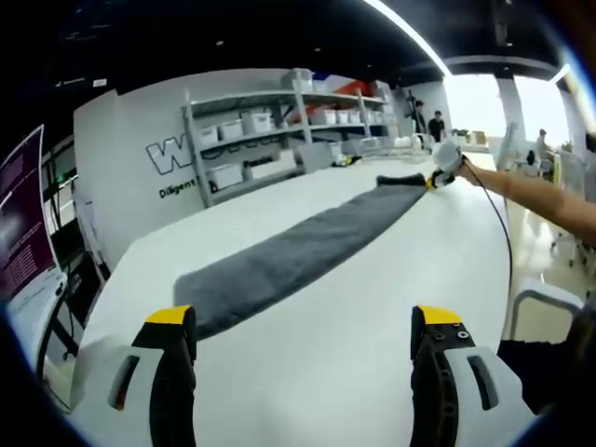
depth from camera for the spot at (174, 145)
Roughly 2.10 m.
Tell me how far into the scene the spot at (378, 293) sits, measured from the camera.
It's roughly 0.21 m from the lens.
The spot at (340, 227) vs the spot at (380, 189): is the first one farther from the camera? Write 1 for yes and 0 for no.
0
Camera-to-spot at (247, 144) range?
Depth: 2.74 m.
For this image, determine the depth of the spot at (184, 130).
I'd say 2.15 m.
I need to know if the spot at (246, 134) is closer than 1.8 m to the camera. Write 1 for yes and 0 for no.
0
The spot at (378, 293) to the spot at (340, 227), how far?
My estimate is 0.20 m.
